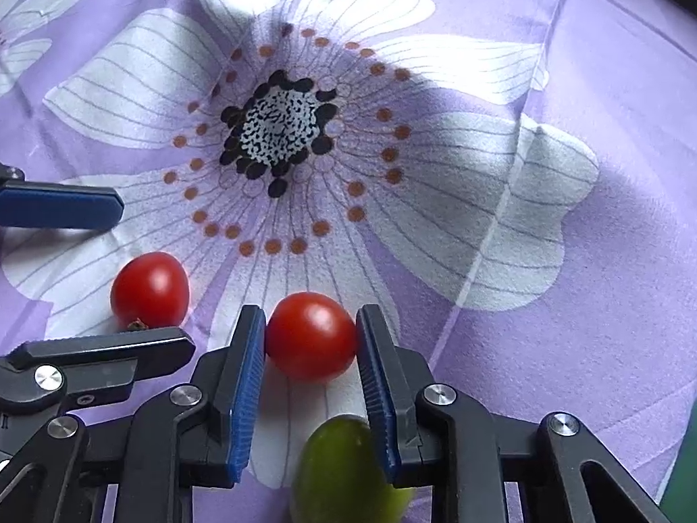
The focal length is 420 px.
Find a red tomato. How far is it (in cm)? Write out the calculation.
Pixel: (311, 336)
Endpoints: (272, 314), (350, 363)
Size in the image = √((350 - 272)² + (363 - 314)²) = 92 px
Actual size ≈ 2.6 cm
Depth = focal length · actual size / size in the image = 420 · 2.6 / 92 = 11.9 cm
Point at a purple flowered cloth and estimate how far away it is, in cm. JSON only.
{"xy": [355, 89], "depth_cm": 15.6}
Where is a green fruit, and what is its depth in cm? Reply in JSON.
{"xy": [344, 507], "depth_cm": 8.4}
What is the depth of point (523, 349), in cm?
10.8
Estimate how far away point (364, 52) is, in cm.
15.9
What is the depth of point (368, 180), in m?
0.15
